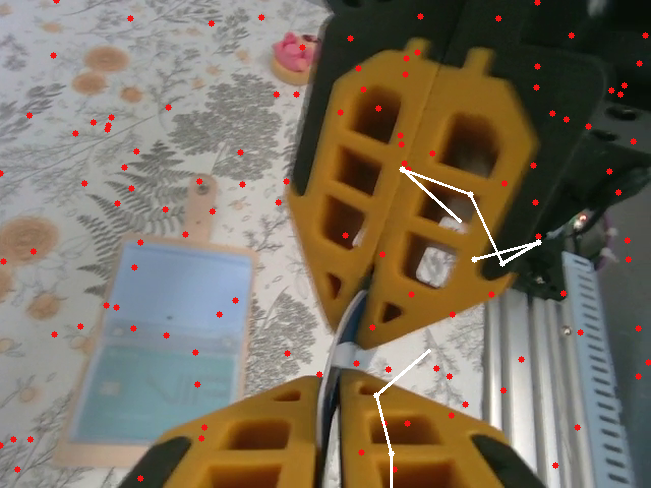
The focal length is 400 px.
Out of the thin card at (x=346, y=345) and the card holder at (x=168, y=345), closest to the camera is the thin card.
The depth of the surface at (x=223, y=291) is 300 mm.
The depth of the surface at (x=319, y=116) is 84 mm.
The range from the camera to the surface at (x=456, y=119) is 72 mm.
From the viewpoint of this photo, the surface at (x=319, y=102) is 83 mm away.
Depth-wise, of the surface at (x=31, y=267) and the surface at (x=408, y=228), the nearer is the surface at (x=408, y=228).
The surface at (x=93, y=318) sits 276 mm from the camera.
